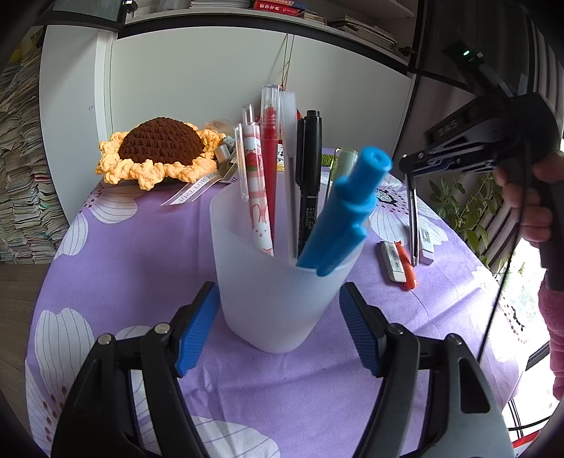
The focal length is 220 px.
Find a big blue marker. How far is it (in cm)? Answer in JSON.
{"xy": [345, 208], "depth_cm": 5.6}
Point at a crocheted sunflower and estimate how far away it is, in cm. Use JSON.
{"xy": [159, 152], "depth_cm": 22.6}
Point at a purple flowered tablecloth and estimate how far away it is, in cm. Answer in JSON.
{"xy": [141, 247], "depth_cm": 17.9}
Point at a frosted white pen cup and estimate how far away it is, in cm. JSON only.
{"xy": [279, 282], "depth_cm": 8.3}
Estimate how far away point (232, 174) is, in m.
0.258
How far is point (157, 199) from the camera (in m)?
0.241
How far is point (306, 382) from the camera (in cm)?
11.4
